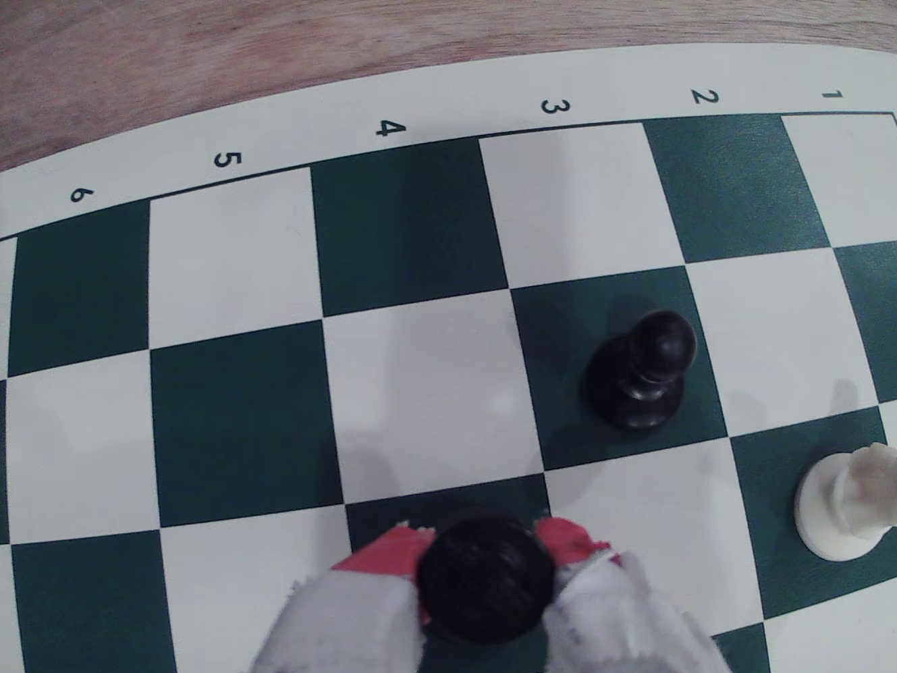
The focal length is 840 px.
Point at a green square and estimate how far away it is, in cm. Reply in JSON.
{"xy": [410, 249], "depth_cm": 16.6}
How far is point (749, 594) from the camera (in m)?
0.144
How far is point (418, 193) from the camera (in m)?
0.171
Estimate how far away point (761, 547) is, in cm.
14.7
